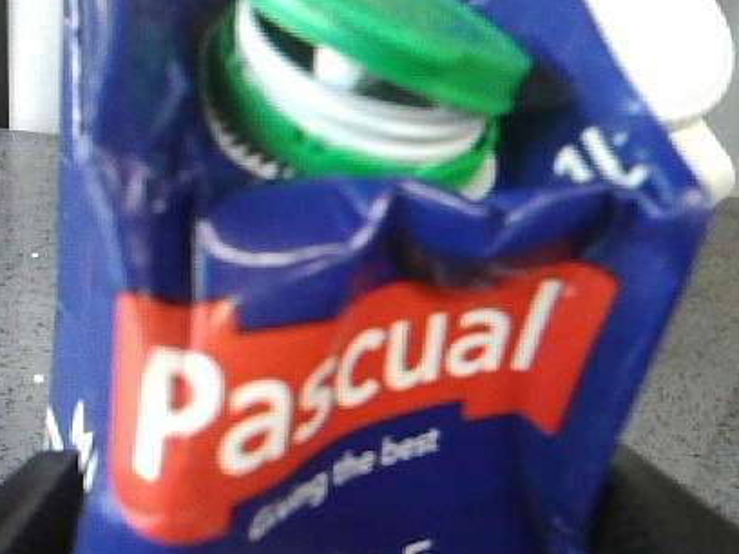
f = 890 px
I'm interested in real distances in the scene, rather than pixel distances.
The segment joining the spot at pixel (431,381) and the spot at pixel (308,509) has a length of 0.016 metres.
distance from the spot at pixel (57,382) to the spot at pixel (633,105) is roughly 0.068 metres
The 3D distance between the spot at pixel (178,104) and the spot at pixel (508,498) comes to 0.050 metres.
